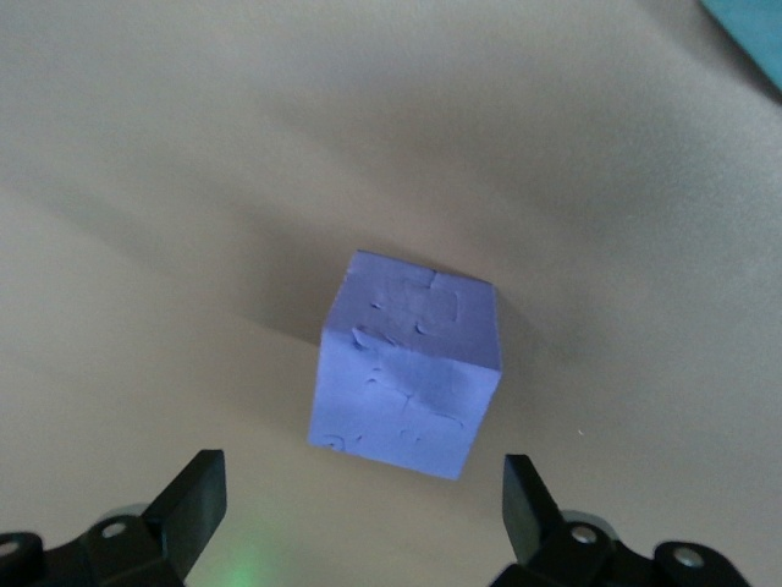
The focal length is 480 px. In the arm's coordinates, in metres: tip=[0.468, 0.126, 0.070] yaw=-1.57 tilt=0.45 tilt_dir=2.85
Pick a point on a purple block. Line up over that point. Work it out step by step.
Purple block: at (411, 363)
Going straight down, the gripper lands at: (375, 434)
Error right in the picture ≈ 0.014 m
Error up in the picture ≈ 0.036 m
Picture right, in the arm's axes = (cos(yaw), sin(yaw)) = (cos(-1.57), sin(-1.57)) = (0.001, -1.000)
Picture up, in the arm's axes = (-sin(yaw), cos(yaw)) = (1.000, 0.001)
Move = error right · picture right + error up · picture up = 0.014 · (0.001, -1.000) + 0.036 · (1.000, 0.001) = (0.036, -0.014) m
Goal = tip + move = (0.468, 0.126) + (0.036, -0.014) = (0.504, 0.112) m
Length of the move = √(0.036² + (-0.014)²) = 0.039 m
Lined up before moving (within 0.02 m)? 0.039 ≥ 0.02, so no
